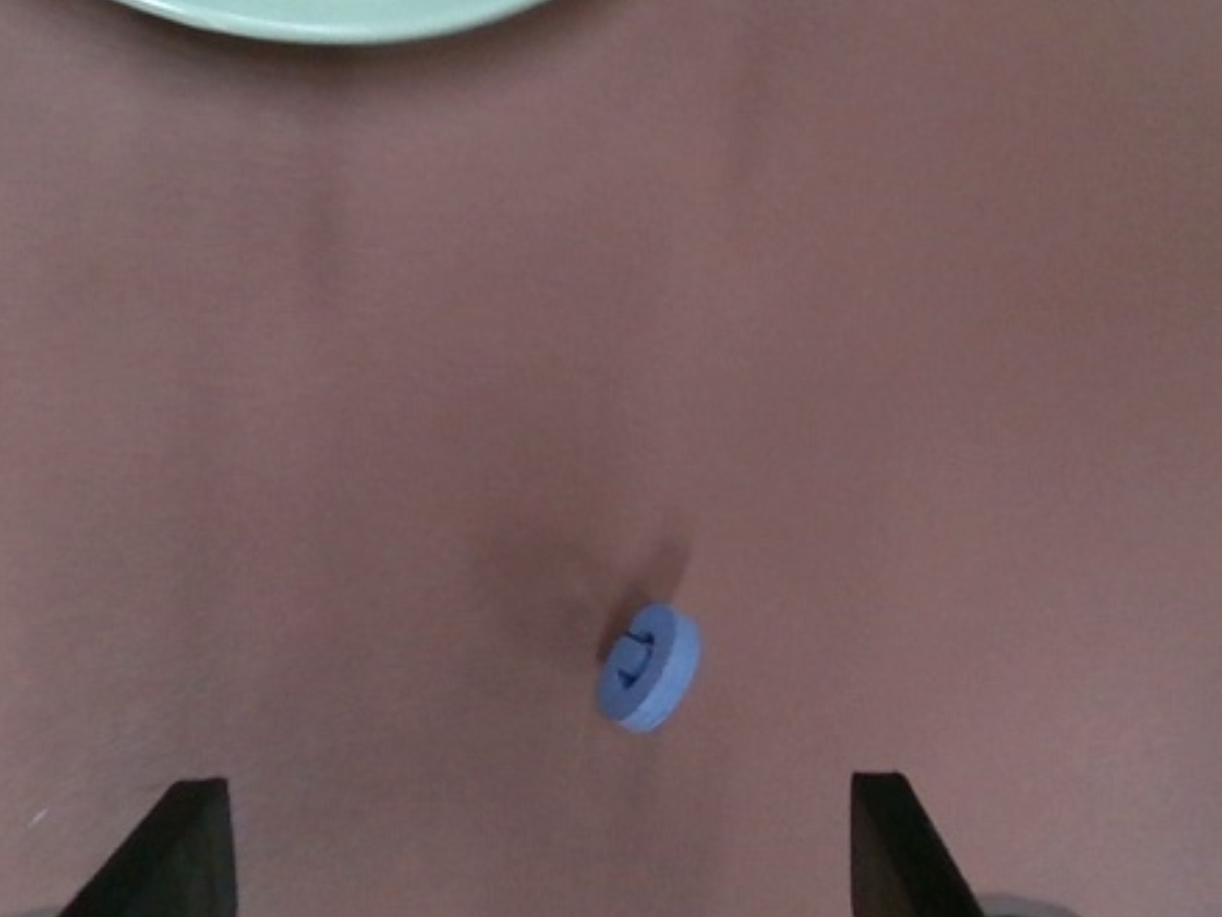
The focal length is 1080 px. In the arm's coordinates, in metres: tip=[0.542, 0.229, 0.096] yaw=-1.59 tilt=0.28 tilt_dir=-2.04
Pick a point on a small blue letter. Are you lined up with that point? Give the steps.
Small blue letter: pixel (649, 666)
Spot straight below the gripper: (456, 557)
Offset right in the image ≈ 0.041 m
Offset up in the image ≈ -0.024 m
Image right, in the arm's axes = (cos(yaw), sin(yaw)) = (cos(-1.59), sin(-1.59)) = (-0.019, -1.000)
Image up, in the arm's axes = (-sin(yaw), cos(yaw)) = (1.000, -0.019)
Move = offset right * image right + offset up * image up = 0.041 * (-0.019, -1.000) + (-0.024) * (1.000, -0.019) = (-0.025, -0.041) m
Target = tip + move = (0.542, 0.229) + (-0.025, -0.041) = (0.517, 0.188) m
Length of the move = sqrt((-0.025)^2 + (-0.041)^2) = 0.048 m
Lined up (within 0.02 m)? 0.048 >= 0.02, so no
